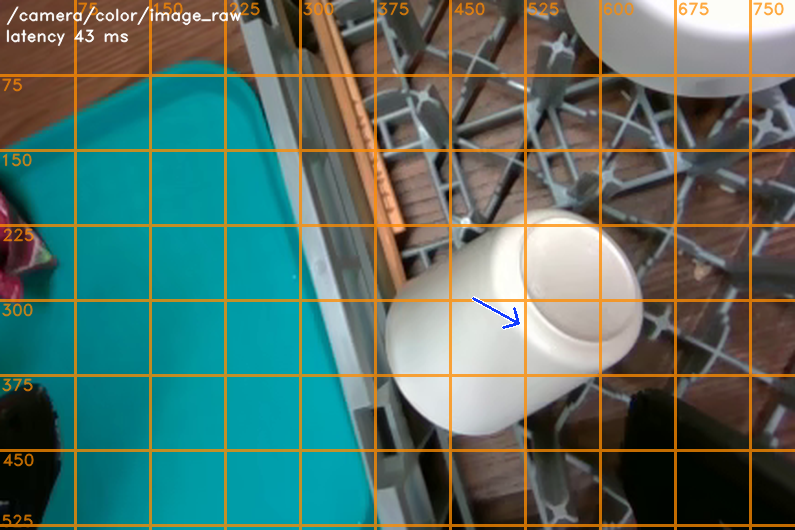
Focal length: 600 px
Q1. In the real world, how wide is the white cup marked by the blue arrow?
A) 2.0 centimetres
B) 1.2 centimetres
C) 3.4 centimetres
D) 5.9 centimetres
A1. D

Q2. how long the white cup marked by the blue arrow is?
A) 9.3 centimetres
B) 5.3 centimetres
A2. A

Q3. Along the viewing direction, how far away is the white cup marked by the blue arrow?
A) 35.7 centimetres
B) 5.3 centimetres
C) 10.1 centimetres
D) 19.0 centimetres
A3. D

